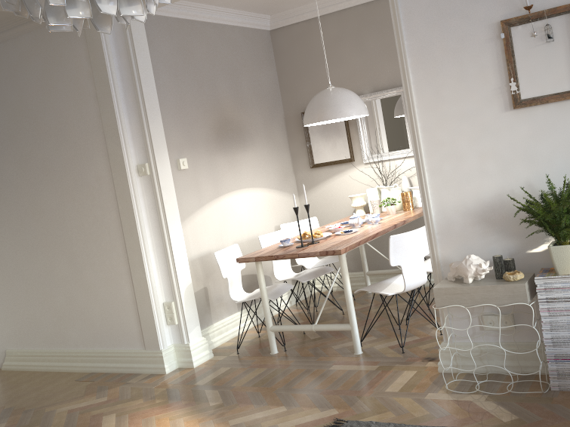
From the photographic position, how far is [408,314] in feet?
16.5

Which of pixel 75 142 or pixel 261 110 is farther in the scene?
pixel 261 110

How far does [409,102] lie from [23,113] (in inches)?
125

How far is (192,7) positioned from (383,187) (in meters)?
2.28

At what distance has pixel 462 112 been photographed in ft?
12.0

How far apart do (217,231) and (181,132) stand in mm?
876

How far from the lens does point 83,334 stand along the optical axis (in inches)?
212

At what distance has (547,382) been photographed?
11.3ft

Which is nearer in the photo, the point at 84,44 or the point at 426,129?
the point at 426,129

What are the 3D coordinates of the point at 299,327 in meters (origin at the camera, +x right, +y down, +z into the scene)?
(0.10, 0.81, 4.77)

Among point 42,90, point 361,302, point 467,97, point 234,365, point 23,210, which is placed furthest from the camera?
point 361,302

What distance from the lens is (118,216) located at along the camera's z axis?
4962mm

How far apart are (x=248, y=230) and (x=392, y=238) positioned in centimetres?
197

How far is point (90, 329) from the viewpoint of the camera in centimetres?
532

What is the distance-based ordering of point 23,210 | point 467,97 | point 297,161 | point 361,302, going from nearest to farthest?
1. point 467,97
2. point 23,210
3. point 361,302
4. point 297,161

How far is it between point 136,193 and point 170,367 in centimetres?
129

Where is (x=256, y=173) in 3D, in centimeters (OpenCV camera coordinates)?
(-26, -37, 619)

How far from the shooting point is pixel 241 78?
6.15 m

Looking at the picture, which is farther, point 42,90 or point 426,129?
point 42,90

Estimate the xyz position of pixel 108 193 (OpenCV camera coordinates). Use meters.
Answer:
(-1.30, -0.15, 4.98)

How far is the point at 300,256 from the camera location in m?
4.52

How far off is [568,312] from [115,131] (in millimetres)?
3227

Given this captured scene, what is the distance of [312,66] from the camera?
21.2 feet
